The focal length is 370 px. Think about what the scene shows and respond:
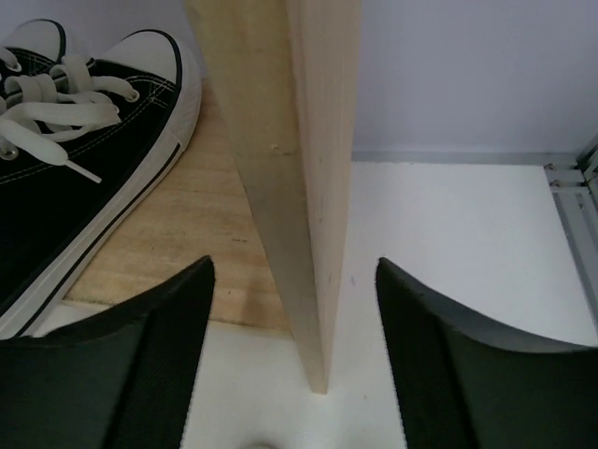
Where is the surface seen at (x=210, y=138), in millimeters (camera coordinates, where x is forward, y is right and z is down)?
(270, -66, -63)

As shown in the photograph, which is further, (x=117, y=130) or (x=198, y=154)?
(x=198, y=154)

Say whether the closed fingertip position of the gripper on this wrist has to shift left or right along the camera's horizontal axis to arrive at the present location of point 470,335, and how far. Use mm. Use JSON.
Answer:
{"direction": "right", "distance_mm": 38}

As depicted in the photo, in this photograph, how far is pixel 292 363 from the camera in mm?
385

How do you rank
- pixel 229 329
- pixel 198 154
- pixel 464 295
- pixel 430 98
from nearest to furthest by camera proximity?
pixel 229 329, pixel 198 154, pixel 464 295, pixel 430 98

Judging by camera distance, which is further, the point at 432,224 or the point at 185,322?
the point at 432,224

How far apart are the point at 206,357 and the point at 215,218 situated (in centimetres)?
22.6

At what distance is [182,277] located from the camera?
0.123 metres

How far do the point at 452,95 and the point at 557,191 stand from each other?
0.644ft

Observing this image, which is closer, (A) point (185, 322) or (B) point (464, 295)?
(A) point (185, 322)

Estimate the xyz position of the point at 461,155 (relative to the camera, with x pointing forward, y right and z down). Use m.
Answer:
(0.530, 0.234, -0.099)

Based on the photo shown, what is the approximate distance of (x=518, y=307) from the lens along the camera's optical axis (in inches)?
15.77

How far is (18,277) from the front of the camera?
18.1 centimetres

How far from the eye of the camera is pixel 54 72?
0.735ft

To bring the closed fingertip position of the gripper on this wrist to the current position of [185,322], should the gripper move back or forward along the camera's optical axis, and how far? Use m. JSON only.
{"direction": "back", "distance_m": 0.033}

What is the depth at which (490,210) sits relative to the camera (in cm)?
47.2

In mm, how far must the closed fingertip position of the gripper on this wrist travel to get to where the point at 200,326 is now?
42

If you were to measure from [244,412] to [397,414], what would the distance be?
0.151 meters

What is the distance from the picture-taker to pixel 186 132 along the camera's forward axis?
0.839ft

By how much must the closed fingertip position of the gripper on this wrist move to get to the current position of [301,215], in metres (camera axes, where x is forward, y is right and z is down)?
(-0.056, 0.003, -0.020)

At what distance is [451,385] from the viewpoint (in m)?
0.079

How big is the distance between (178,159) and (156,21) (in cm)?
23.0

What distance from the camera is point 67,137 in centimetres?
19.8

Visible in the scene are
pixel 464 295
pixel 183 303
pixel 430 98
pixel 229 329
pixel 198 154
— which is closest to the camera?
pixel 183 303

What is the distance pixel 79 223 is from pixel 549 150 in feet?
1.940

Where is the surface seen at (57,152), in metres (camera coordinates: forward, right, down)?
(0.186, -0.125, -0.036)

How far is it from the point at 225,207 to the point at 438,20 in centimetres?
31.6
